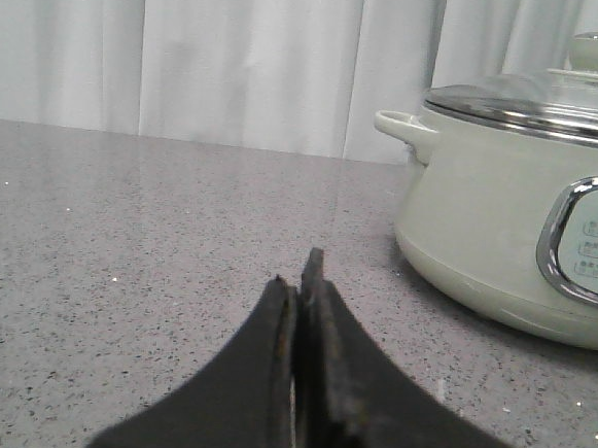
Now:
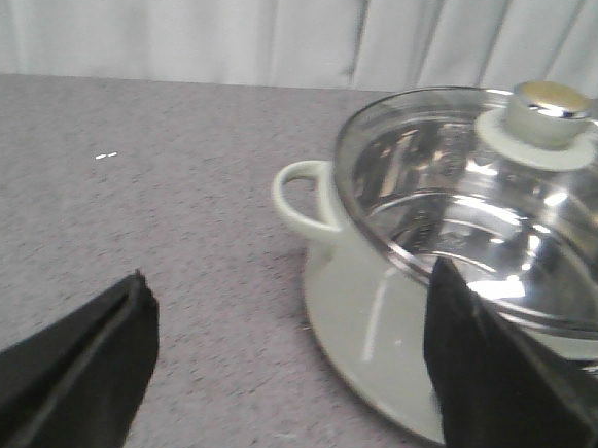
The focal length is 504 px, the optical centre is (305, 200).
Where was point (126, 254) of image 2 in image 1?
[229, 222]
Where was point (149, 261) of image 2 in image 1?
[250, 227]
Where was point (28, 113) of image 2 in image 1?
[144, 153]
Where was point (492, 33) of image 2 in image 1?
hidden
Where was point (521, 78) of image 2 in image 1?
hidden
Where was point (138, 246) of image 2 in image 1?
[240, 219]
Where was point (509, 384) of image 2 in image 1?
on the gripper
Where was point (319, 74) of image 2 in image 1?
[387, 150]
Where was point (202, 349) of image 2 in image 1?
hidden
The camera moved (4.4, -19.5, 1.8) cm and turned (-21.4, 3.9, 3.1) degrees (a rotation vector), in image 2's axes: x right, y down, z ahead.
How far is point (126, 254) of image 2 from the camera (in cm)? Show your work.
In image 1: (229, 222)
Lens distortion: small
Without the rotation = (229, 222) rotated by (21.4, -3.9, -3.1) degrees = (184, 32)
Parallax in y = 32 - 254 = -222 px
Pixels from centre = 32 - 200 = -168 px
Depth = (focal length × move down - pixels from centre × move ahead) / parallax = (504 × (-19.5) - (-168) × 1.8) / (-222) = (-9828 - (-302.4)) / (-222) = -9525.6 / (-222) = 42.9 cm
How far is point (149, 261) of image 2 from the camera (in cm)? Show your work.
In image 1: (250, 227)
Lens distortion: small
Without the rotation = (250, 227) rotated by (21.4, -3.9, -3.1) degrees = (207, 37)
Parallax in y = 37 - 261 = -224 px
Pixels from centre = 37 - 200 = -163 px
Depth = (focal length × move down - pixels from centre × move ahead) / parallax = (504 × (-19.5) - (-163) × 1.8) / (-224) = (-9828 - (-293.4)) / (-224) = -9534.6 / (-224) = 42.6 cm
